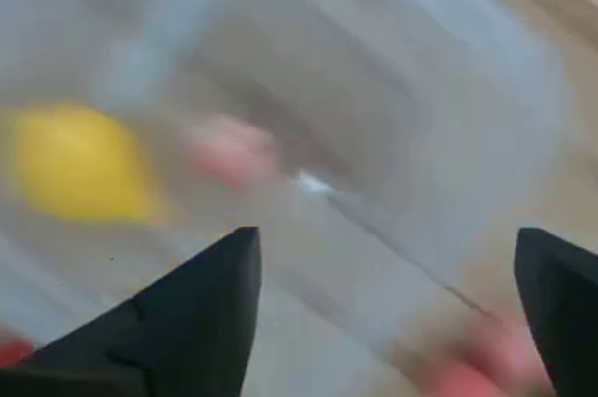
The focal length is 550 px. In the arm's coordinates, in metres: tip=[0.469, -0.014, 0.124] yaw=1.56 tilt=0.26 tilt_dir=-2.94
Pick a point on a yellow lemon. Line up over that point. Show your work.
Yellow lemon: at (77, 165)
Where the gripper would land: (393, 173)
Gap right in the image ≈ -0.116 m
Gap up in the image ≈ 0.007 m
Image right, in the arm's axes = (cos(yaw), sin(yaw)) = (cos(1.56), sin(1.56)) = (0.011, 1.000)
Image up, in the arm's axes = (-sin(yaw), cos(yaw)) = (-1.000, 0.011)
Move = gap right × image right + gap up × image up = -0.116 × (0.011, 1.000) + 0.007 × (-1.000, 0.011) = (-0.008, -0.116) m
Goal = tip + move = (0.469, -0.014) + (-0.008, -0.116) = (0.461, -0.130) m
Length of the move = √((-0.008)² + (-0.116)²) = 0.116 m
Lined up before the move (within 0.02 m)? 0.116 ≥ 0.02, so no
